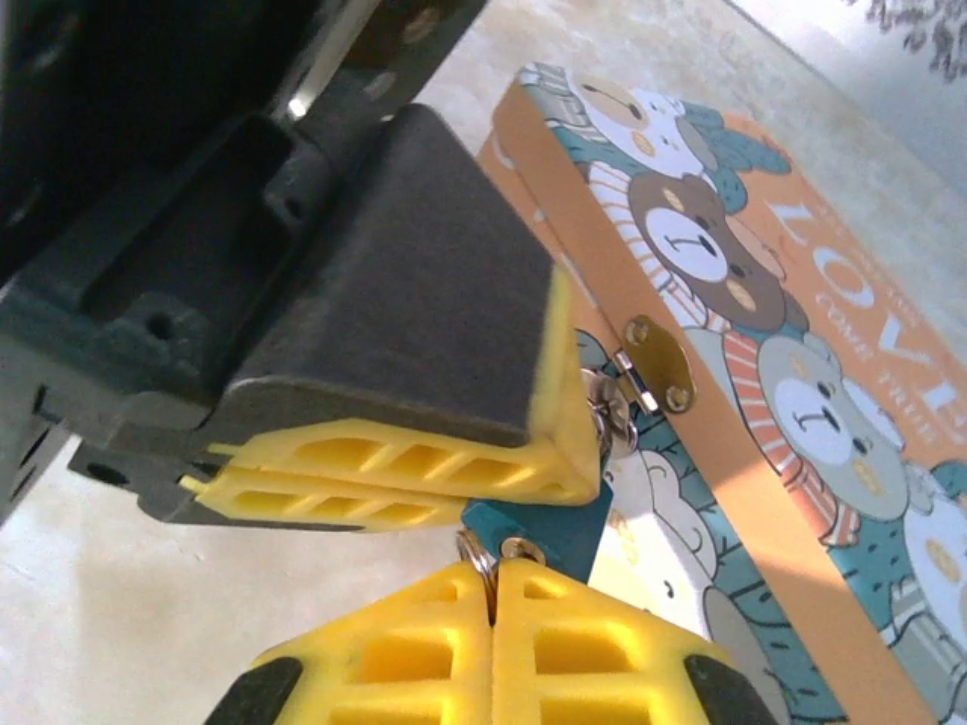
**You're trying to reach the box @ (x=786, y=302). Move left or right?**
Right.

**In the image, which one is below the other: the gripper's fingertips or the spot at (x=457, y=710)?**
The spot at (x=457, y=710).

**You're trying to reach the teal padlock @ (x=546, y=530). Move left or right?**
Right.

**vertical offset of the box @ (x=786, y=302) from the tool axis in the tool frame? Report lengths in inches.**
Up 0.8 in.

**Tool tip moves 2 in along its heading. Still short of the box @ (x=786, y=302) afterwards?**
Yes.

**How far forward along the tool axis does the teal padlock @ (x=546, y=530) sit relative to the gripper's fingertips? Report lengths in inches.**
0.5 in.

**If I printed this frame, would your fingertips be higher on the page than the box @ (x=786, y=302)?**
No.

